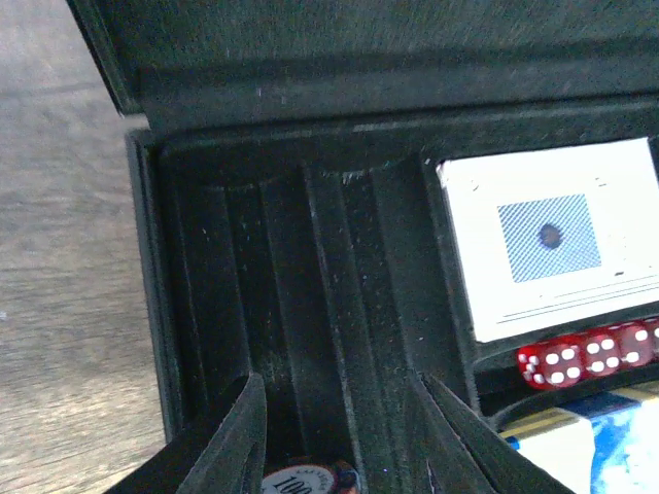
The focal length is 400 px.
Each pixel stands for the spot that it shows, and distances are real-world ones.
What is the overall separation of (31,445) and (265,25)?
0.492ft

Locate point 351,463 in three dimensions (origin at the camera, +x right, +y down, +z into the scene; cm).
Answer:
(0.6, 7.0, 13.2)

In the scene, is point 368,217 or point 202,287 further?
point 368,217

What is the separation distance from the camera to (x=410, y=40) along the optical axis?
11.8 centimetres

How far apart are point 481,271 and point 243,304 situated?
0.085 m

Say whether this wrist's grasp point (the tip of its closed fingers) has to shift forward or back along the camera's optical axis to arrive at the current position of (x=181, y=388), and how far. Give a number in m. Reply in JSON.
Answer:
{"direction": "forward", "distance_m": 0.019}

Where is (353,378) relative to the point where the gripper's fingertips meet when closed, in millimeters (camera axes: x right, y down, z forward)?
(6, 10, 45)

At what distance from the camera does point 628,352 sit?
0.155m

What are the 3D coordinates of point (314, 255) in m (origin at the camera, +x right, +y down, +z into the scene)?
(-0.007, 0.002, 0.142)

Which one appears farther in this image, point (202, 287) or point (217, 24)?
point (202, 287)

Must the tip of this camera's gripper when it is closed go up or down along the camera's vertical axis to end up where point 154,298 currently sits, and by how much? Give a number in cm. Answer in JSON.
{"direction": "up", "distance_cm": 2.1}

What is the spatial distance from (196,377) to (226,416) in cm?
5.8

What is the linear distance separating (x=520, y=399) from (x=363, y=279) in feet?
0.240

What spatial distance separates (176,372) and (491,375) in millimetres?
116

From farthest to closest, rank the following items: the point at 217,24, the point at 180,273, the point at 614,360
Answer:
the point at 614,360, the point at 180,273, the point at 217,24

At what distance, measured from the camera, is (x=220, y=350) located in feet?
0.438

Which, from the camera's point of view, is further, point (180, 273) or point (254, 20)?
point (180, 273)

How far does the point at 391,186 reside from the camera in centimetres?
15.4

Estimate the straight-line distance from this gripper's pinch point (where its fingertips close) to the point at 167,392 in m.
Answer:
0.050

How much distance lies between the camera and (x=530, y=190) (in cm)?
14.8

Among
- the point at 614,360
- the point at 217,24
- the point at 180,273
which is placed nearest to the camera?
the point at 217,24

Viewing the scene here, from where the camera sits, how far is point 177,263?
125 mm

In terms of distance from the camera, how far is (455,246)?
14.3 centimetres

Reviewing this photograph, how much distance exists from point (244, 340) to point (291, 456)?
4.4cm

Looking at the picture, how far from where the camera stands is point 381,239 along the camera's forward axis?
15.6 centimetres

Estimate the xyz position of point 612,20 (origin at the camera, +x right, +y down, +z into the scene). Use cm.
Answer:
(9.3, -7.7, 13.4)

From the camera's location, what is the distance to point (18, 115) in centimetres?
14.4
